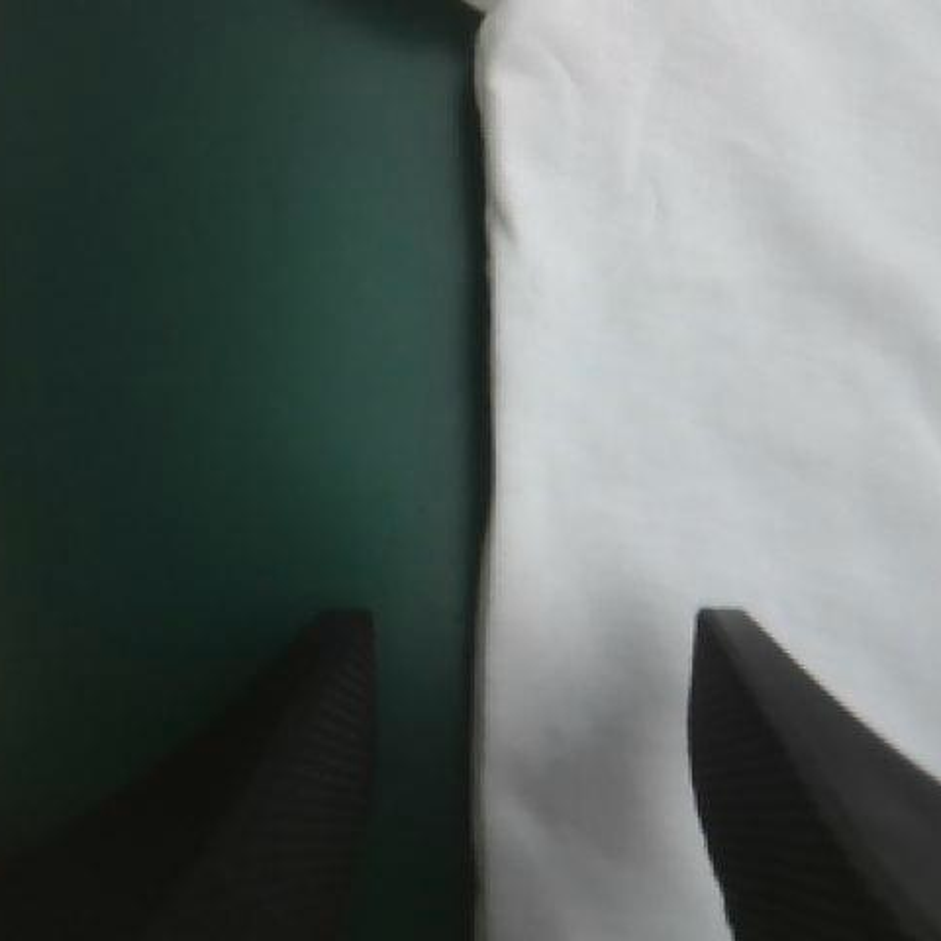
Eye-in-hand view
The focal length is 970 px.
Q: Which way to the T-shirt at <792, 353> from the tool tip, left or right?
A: Right.
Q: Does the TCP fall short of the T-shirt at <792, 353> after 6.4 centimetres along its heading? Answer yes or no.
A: No.
